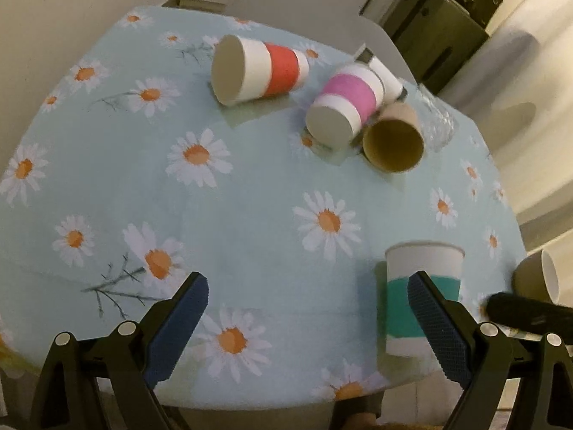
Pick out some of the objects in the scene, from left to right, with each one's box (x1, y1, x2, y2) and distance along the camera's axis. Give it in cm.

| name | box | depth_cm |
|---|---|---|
| white cup with red band | [211, 35, 309, 106] | 21.0 |
| white cup with pink band | [306, 62, 384, 150] | 24.8 |
| brown paper cup | [363, 102, 424, 173] | 29.8 |
| white cup with green band | [385, 241, 465, 357] | 17.5 |

